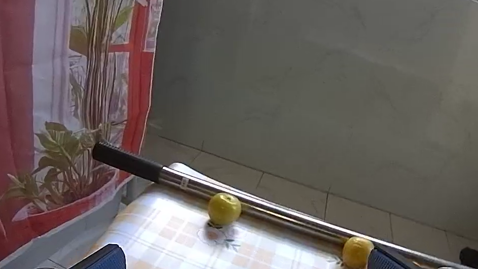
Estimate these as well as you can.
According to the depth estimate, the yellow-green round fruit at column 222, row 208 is fifty-two centimetres from the camera.
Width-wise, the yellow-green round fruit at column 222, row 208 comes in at five centimetres.
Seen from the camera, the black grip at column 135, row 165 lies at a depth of fifty-eight centimetres.
